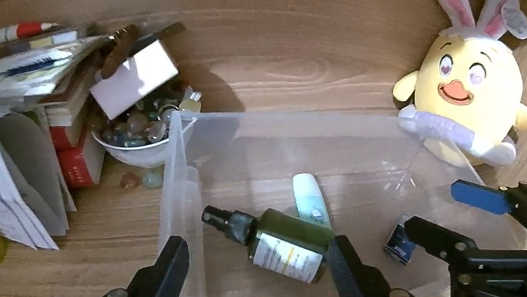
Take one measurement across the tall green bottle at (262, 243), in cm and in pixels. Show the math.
Physical span ≈ 3.8 cm
Endpoints: (255, 264), (275, 209)
Apparent span = √((275 − 255)² + (264 − 209)²) = 59 px
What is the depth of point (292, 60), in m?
0.305
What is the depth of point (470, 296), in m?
0.097
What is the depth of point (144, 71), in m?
0.201
